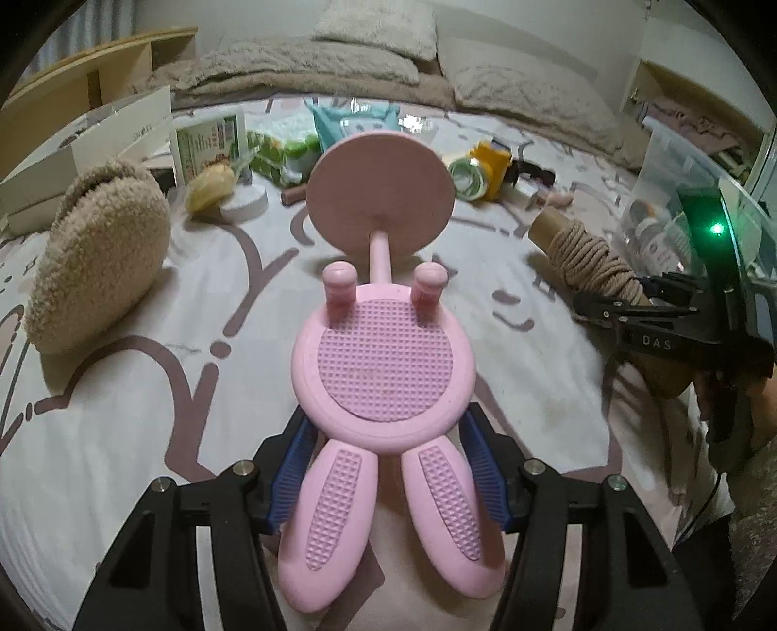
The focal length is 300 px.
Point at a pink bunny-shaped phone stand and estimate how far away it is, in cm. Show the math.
Pixel: (381, 362)
Edge pixels: (291, 376), (473, 361)
Span in the image = √((473 - 291)² + (376 - 361)²) = 183 px
Actual span ≈ 7.0 cm
Depth = focal length · actual span / span in the image = 300 · 7.0 / 183 = 11.5 cm
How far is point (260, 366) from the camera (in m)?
0.157
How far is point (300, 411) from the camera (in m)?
0.106
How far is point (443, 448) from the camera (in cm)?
9.5
